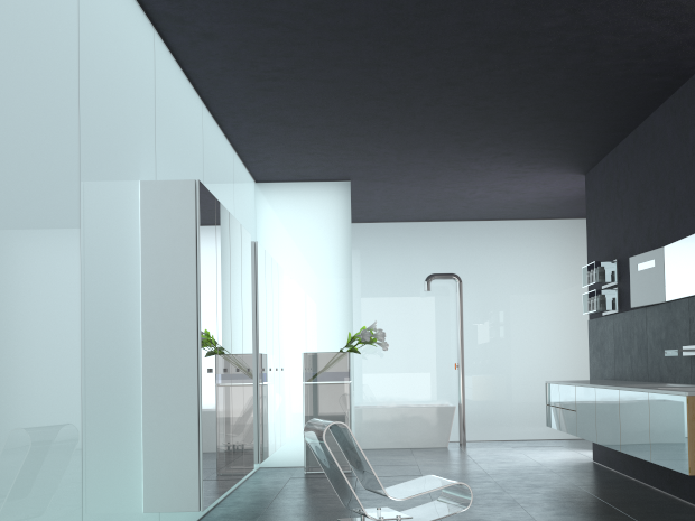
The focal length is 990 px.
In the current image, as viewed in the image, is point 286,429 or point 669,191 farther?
point 286,429

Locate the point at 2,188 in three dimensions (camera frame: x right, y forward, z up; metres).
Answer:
(-1.45, 4.28, 0.30)

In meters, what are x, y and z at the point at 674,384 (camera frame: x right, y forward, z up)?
(2.98, 8.92, -1.13)

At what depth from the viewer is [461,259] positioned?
17.0m

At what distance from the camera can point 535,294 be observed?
16891 mm

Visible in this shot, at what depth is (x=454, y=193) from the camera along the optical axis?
14.4 meters

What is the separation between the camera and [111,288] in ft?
19.5

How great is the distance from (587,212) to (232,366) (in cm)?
663

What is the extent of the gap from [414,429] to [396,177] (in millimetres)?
4453

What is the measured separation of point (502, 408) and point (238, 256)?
30.3 feet

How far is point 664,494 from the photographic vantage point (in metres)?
9.42

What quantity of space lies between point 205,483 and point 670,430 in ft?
10.7

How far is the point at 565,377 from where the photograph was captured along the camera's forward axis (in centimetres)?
1671

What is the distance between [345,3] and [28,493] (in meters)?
4.03

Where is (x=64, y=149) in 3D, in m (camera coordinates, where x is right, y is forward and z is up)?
(-1.44, 5.15, 0.56)

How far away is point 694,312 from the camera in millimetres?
8608

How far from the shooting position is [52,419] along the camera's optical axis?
15.7 ft

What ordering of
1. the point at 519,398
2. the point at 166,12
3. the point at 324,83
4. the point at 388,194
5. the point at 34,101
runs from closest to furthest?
the point at 34,101 < the point at 166,12 < the point at 324,83 < the point at 388,194 < the point at 519,398

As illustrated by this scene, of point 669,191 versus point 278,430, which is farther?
point 278,430

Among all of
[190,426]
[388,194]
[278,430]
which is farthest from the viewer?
[388,194]

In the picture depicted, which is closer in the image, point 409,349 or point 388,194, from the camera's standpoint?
point 388,194

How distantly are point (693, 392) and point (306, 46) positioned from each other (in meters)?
3.88

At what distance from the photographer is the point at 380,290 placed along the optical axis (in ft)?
55.7
